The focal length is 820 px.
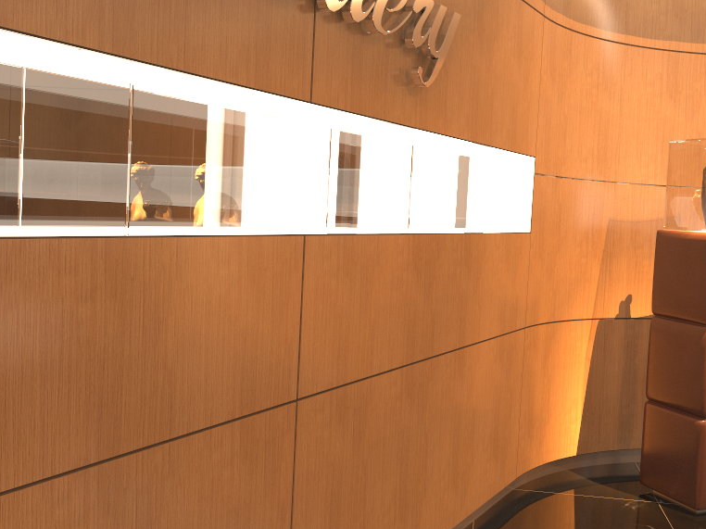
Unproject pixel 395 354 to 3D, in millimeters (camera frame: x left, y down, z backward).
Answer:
(-161, 340, -3116)

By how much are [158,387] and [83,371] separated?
9.6 inches

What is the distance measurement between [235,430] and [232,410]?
6 centimetres

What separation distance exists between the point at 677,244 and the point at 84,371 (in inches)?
138

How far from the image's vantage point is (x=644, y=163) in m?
4.98

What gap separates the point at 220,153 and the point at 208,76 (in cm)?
20

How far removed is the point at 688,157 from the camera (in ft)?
14.4

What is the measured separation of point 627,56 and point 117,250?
389cm

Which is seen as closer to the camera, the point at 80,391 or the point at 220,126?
the point at 80,391

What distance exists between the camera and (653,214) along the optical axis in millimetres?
5030

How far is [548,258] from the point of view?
4.60 m

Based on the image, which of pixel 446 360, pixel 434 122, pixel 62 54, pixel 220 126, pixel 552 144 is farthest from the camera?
pixel 552 144

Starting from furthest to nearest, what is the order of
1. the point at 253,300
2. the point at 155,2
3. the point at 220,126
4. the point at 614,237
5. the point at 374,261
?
the point at 614,237
the point at 374,261
the point at 253,300
the point at 220,126
the point at 155,2

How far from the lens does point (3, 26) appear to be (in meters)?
1.60

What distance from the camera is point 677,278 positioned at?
4392mm

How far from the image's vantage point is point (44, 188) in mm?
1720

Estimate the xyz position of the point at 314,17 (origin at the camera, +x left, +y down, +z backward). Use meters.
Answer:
(0.12, -0.75, -2.49)

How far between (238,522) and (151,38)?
4.40ft

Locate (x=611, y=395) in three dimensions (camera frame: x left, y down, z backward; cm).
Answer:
(-161, 81, -504)

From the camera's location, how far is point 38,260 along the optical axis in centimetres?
172

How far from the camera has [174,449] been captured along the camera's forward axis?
211cm

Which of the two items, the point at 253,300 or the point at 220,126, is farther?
the point at 253,300

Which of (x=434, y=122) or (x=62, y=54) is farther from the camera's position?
(x=434, y=122)
